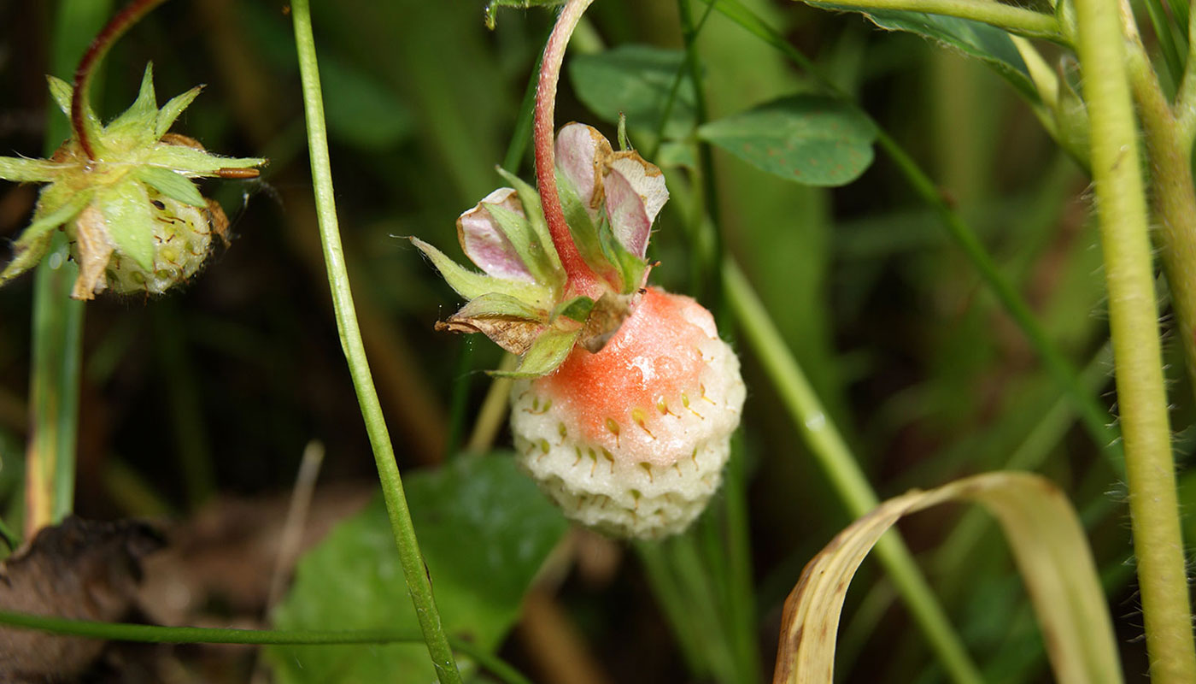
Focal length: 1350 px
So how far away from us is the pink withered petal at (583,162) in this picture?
Close to 7 centimetres.
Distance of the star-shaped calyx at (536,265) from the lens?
The star-shaped calyx at (536,265) sits about 7 centimetres away.
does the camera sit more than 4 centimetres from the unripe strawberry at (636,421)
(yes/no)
Yes.
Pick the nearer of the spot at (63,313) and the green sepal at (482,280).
The nearer one is the green sepal at (482,280).
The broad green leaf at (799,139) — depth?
About 9 centimetres from the camera.
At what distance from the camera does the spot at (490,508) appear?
Somewhere near 10 centimetres.
